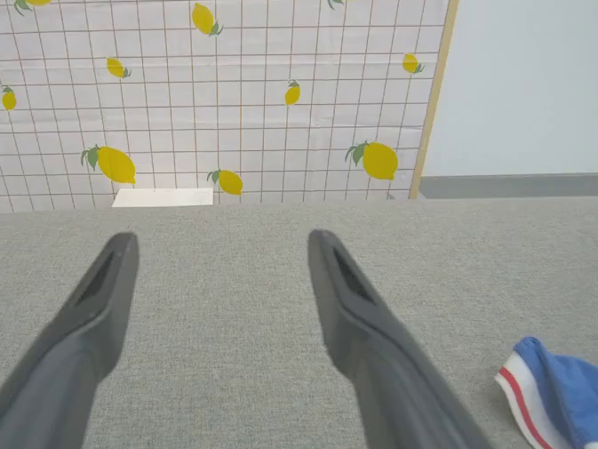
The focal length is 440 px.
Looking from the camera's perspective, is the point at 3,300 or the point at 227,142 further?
the point at 227,142

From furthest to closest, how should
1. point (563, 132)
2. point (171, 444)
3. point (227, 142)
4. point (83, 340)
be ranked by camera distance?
point (563, 132) > point (227, 142) > point (171, 444) > point (83, 340)

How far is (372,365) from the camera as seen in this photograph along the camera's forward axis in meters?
0.08

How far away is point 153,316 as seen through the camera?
0.29 meters

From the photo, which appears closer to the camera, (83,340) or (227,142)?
(83,340)

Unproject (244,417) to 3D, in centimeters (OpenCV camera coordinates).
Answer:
(-2.9, 10.4, 23.4)

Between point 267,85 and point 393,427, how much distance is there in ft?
2.55

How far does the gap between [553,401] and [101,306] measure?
0.24 metres

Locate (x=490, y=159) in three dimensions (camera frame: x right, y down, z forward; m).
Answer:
(0.450, -0.157, 1.154)

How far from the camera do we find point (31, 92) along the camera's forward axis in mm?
711

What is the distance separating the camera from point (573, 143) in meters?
1.17

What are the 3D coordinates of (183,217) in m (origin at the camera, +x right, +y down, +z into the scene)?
(-0.110, -0.007, 0.406)

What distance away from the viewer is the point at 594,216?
47.3cm

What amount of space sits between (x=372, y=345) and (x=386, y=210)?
36.9 cm

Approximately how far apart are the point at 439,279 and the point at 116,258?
29.9 cm

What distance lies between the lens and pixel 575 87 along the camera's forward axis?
3.595 feet

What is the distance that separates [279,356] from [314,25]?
2.101ft

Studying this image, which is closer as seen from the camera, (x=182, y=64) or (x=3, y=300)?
(x=3, y=300)

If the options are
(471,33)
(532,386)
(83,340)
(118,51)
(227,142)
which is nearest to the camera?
(83,340)

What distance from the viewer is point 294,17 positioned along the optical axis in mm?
741

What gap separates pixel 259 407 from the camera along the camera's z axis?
24.0cm

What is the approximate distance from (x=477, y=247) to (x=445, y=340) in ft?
0.41

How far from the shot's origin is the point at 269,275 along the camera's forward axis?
0.34 meters
